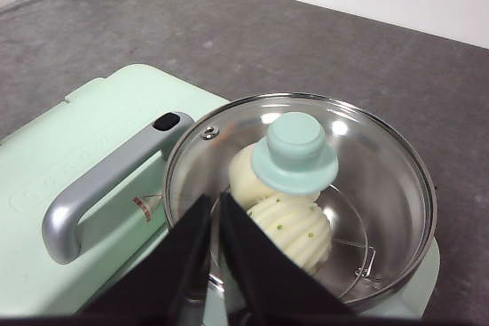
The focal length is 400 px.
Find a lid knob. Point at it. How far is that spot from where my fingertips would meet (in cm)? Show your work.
Where the fingertips would meet: at (216, 207), depth ≈ 12.3 cm
Lid knob: at (293, 161), depth ≈ 21.5 cm
Forward = object depth - fingertip depth = 21.5 - 12.3 = 9.2 cm
Right of the fingertips ≈ 4.2 cm
Down from the fingertips ≈ -0.3 cm
Total distance = √(forward² + right² + down²) = √(9.2² + 4.2² + (-0.3)²) = 10.1 cm
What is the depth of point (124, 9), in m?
0.749
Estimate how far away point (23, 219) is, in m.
0.297
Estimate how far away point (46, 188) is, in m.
0.319
